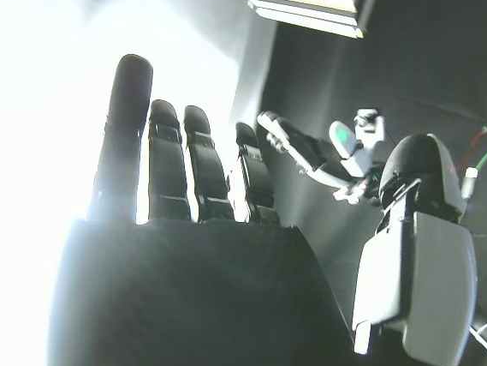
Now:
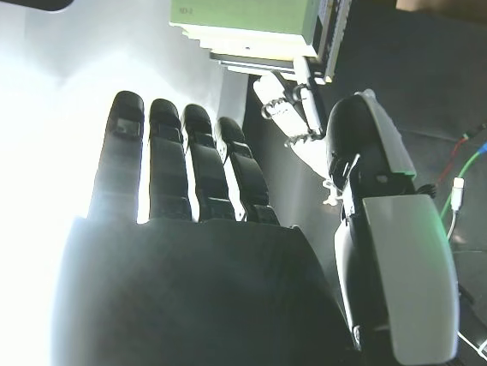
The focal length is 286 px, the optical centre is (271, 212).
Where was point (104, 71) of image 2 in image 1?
[134, 1]
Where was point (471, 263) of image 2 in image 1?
[477, 245]
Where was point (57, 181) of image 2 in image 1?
[80, 111]
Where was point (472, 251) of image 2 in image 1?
[481, 233]
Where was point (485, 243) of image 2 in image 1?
out of view
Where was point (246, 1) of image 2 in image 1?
out of view
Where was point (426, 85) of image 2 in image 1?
[457, 58]
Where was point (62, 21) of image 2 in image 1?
out of view
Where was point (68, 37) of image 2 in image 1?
out of view
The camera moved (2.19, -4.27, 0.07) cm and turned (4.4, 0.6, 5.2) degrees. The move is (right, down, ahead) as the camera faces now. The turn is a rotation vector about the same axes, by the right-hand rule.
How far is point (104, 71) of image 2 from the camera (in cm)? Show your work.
Same point in image 1: (134, 1)
Lens distortion: too large to triangulate
Estimated depth ~ 41.6 cm
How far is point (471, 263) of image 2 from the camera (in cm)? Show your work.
Same point in image 1: (477, 245)
Lens distortion: small
Corrected for the turn = (477, 245) rotated by (-4.4, -0.6, -5.2) degrees = (478, 248)
Disparity in y = 248 - 263 = -15 px
Pixels from centre = 248 - 212 = 36 px
Depth = (focal length * move down - pixels from centre * move ahead) / disparity = (286 * (-4.27) - 36 * 0.07) / (-15) = (-1221.22 - 2.52) / (-15) = -1223.74 / (-15) = 81.6 cm
